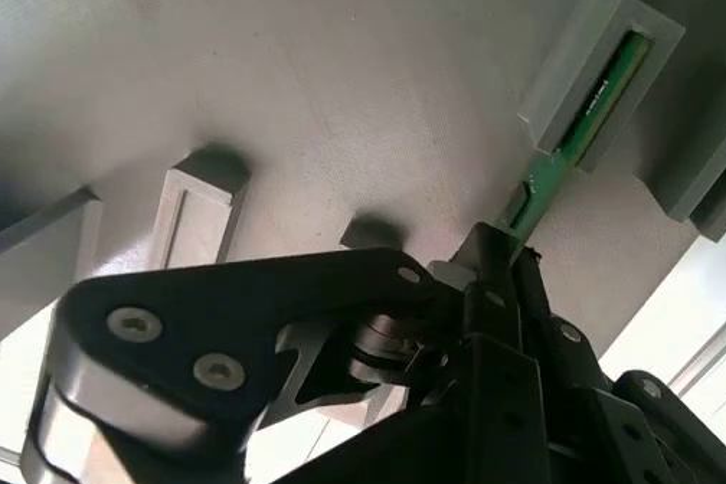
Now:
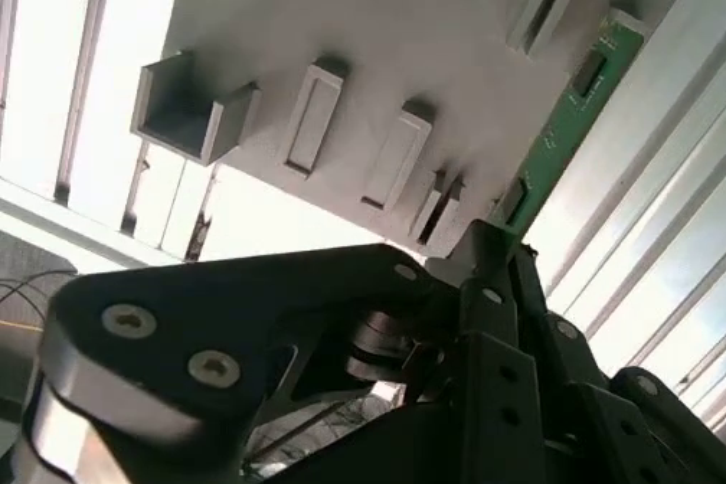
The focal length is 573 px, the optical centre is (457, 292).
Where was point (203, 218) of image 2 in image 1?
hidden
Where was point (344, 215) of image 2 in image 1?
hidden
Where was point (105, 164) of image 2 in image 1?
out of view
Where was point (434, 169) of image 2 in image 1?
hidden
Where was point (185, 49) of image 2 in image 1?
out of view
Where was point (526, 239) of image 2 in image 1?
hidden
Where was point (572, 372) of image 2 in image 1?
on the gripper
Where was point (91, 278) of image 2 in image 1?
on the gripper
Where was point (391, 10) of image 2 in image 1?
[315, 70]
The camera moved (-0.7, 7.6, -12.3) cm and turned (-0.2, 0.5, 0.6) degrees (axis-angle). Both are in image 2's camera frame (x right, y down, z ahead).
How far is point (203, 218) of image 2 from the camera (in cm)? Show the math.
Same point in image 1: hidden, so can't triangulate
Depth ≈ 33.8 cm
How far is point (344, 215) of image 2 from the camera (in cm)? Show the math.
Same point in image 1: hidden, so can't triangulate
Depth ≈ 32.4 cm
